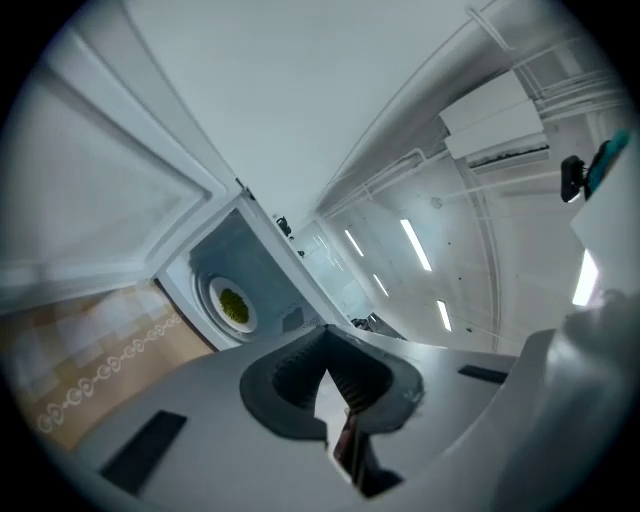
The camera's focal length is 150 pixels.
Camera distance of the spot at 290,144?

713 millimeters

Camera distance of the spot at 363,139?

1245 millimeters

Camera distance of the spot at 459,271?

2633 millimeters

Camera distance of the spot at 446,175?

1792 millimeters

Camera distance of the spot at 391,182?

2004 millimeters

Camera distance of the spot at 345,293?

5806 millimeters

